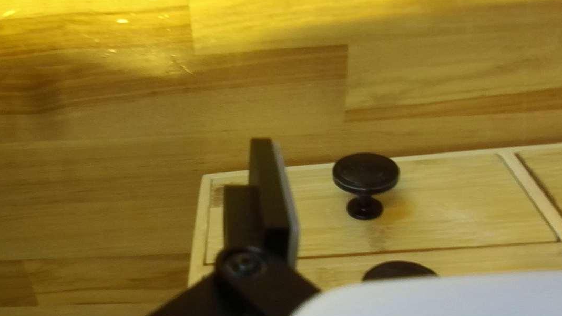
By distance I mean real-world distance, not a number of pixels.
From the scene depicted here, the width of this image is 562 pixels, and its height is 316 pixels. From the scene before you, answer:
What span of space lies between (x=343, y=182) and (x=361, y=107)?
0.06 meters

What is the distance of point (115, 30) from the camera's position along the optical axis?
0.894 feet

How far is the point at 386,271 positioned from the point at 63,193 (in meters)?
0.20

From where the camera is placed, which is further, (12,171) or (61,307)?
(61,307)

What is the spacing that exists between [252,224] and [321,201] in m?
0.17

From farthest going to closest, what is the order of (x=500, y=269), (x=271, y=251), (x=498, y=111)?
1. (x=498, y=111)
2. (x=500, y=269)
3. (x=271, y=251)

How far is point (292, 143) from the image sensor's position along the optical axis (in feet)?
1.03

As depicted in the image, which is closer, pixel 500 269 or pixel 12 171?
pixel 500 269

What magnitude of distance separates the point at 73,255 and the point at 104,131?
99 mm

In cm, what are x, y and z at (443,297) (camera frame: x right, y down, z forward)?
(2.2, 1.9, 7.8)

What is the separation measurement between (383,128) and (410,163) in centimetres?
2.4

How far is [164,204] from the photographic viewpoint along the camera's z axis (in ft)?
1.08

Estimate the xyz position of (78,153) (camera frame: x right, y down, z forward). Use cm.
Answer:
(-11.7, -0.3, 30.9)

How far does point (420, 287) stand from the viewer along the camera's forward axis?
80 mm

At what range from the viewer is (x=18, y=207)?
0.33 meters

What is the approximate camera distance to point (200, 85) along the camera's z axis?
0.956 feet

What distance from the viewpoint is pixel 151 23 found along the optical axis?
272 mm

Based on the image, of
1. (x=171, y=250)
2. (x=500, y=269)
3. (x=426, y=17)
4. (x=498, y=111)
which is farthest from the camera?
(x=171, y=250)

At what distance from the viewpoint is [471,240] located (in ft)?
0.84

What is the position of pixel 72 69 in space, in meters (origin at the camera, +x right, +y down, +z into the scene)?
(-0.110, -0.047, 0.282)

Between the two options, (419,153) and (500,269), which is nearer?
(500,269)

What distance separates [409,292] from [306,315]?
0.01 metres

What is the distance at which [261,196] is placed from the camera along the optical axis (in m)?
0.12
